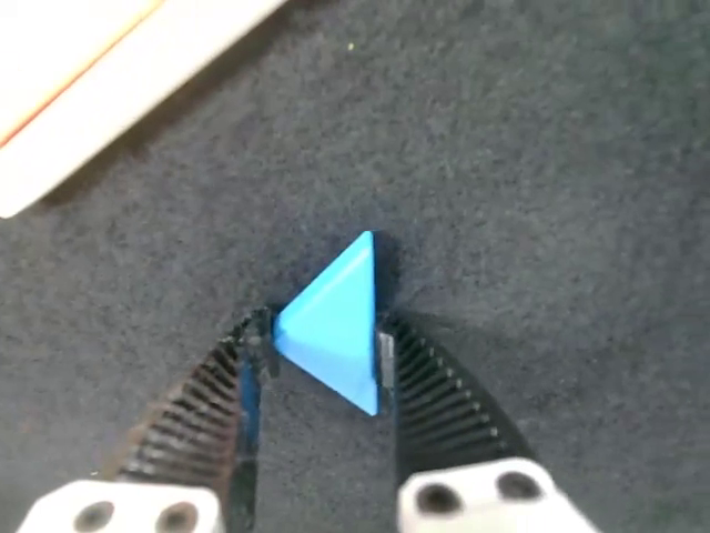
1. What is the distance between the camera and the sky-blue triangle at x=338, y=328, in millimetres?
Close to 113 millimetres.
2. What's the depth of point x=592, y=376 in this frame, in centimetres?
That's 12.5 centimetres.
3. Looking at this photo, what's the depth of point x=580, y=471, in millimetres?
Maybe 141 millimetres.
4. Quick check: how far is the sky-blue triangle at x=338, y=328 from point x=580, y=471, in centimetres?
Best guess: 8.5 centimetres.
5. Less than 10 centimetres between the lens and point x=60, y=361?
no
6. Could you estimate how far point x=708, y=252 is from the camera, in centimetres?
10.7 centimetres.
